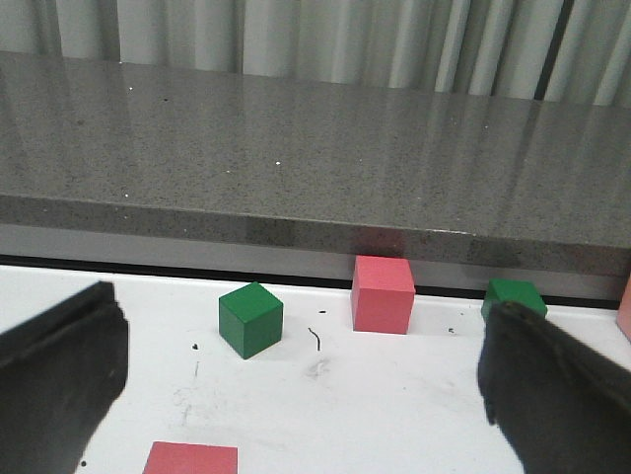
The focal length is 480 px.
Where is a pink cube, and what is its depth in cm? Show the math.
Pixel: (382, 296)
Edges: (380, 332), (385, 257)
Span in pixels = √((385 - 380)² + (332 - 257)²) = 75 px
Real span ≈ 8.2 cm
Depth = focal length × real span / span in pixels = 480 × 8.2 / 75 = 52.5 cm
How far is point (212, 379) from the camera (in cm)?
45.6
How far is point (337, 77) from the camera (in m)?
1.087
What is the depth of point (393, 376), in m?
0.478
